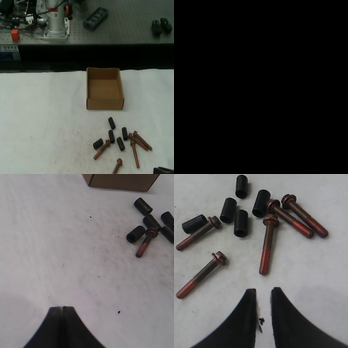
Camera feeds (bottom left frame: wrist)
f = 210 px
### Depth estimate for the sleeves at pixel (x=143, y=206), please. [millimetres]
The camera is 391 mm from the sleeves at pixel (x=143, y=206).

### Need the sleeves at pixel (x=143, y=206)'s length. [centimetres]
I make the sleeves at pixel (x=143, y=206) about 3.5 cm.

